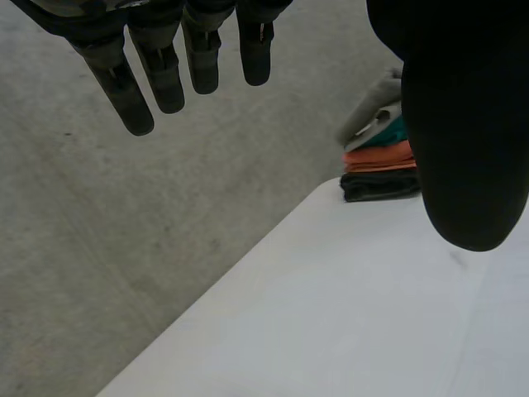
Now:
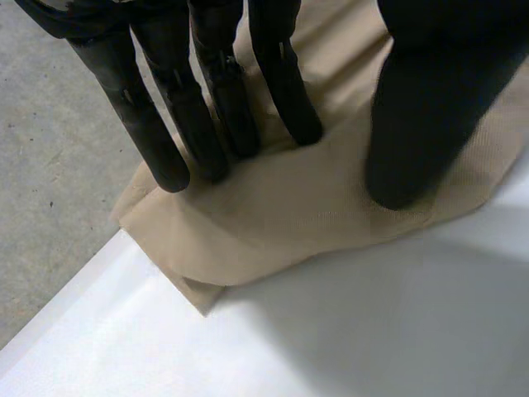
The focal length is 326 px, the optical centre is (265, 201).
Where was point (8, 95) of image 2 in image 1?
[15, 284]
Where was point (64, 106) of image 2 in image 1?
[60, 292]
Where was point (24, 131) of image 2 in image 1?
[18, 316]
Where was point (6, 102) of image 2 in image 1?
[11, 290]
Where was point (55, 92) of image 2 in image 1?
[56, 280]
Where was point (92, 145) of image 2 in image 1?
[76, 326]
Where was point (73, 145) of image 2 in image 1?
[58, 327]
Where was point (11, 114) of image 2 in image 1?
[11, 301]
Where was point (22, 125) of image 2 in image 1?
[18, 310]
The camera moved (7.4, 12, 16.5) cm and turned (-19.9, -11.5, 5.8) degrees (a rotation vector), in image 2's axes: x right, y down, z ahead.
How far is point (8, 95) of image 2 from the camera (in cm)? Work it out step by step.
Same point in image 1: (15, 284)
Lens distortion: small
Corrected for the turn = (15, 284) rotated by (19.9, 11.5, -5.8) degrees = (115, 184)
Disparity in x = 115 − 8 = 107 px
Pixels from centre = 115 − 265 = -150 px
Depth = (focal length × move right − pixels from centre × move ahead) ÷ disparity = (326 × 7.4 − (-150) × 16.5) ÷ 107 = (2412.4 − (-2475)) ÷ 107 = 4887.4 ÷ 107 = 45.7 cm
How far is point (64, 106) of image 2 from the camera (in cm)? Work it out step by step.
Same point in image 1: (60, 292)
Lens distortion: small
Corrected for the turn = (60, 292) rotated by (19.9, 11.5, -5.8) degrees = (152, 188)
Disparity in x = 152 − 64 = 88 px
Pixels from centre = 152 − 265 = -113 px
Depth = (focal length × move right − pixels from centre × move ahead) ÷ disparity = (326 × 7.4 − (-113) × 16.5) ÷ 88 = (2412.4 − (-1864.5)) ÷ 88 = 4276.9 ÷ 88 = 48.6 cm
